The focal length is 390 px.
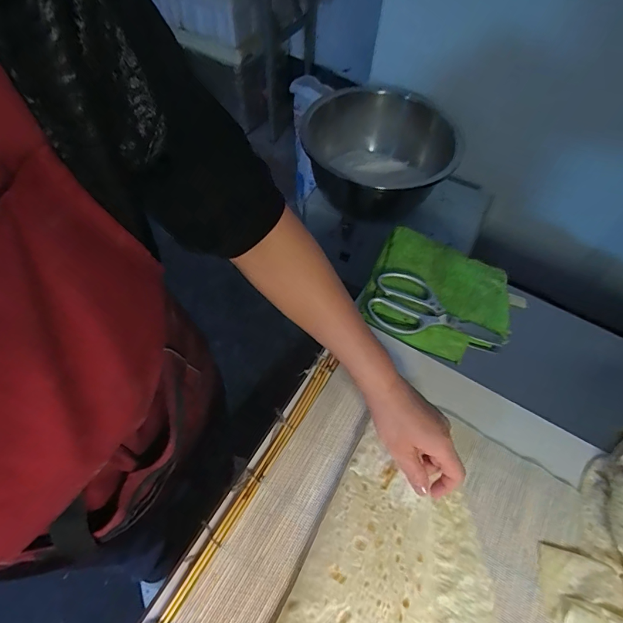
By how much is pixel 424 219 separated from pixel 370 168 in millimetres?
213

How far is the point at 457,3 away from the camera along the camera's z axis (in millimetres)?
773

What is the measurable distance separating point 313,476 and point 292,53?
242.7 cm

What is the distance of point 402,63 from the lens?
3.852ft

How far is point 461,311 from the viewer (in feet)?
2.000

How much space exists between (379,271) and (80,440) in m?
0.478

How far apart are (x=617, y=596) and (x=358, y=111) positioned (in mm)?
1187

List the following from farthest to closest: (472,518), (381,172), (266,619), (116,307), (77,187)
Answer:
1. (381,172)
2. (472,518)
3. (266,619)
4. (116,307)
5. (77,187)

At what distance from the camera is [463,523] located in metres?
0.444

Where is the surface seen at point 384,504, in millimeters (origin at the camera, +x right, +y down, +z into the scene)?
(83, 218, 441)

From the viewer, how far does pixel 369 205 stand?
3.200ft

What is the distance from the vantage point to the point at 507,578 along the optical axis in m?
0.416

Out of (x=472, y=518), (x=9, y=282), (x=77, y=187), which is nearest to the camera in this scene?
(x=9, y=282)

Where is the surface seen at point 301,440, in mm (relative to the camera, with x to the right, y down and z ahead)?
(-13, 162, 486)

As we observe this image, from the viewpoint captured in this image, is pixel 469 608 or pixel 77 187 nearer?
pixel 77 187

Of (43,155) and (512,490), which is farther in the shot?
(512,490)

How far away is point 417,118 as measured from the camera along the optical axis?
1.087m

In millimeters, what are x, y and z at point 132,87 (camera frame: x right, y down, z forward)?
(-96, -120, 208)

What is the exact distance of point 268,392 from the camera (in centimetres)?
139.5

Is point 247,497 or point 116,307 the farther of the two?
point 247,497

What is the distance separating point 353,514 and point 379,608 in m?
0.084

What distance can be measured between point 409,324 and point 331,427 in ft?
0.688

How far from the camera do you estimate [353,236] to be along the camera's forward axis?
115.2 cm
